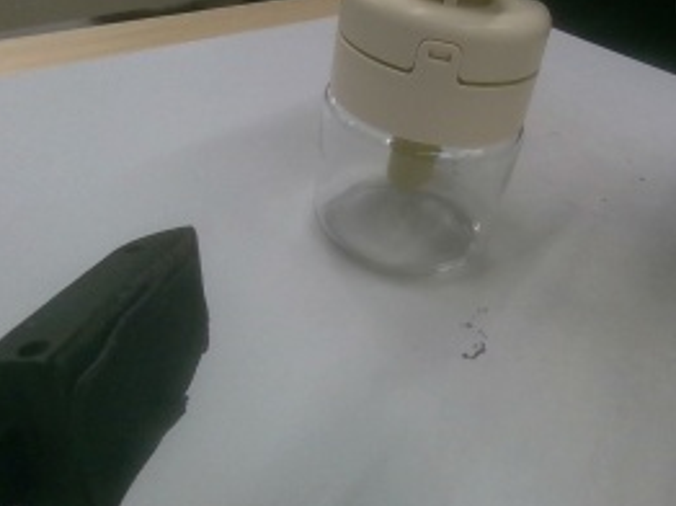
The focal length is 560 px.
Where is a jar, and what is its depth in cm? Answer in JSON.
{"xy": [439, 27], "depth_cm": 18.1}
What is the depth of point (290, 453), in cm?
17.6
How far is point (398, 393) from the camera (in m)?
0.20
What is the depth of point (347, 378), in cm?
20.2
